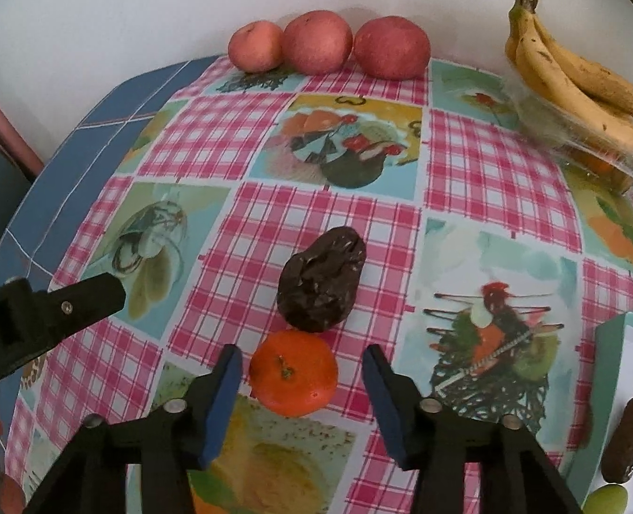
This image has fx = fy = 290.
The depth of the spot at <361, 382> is 13 cm.
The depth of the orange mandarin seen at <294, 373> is 11 cm.
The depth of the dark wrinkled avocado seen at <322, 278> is 13 cm.
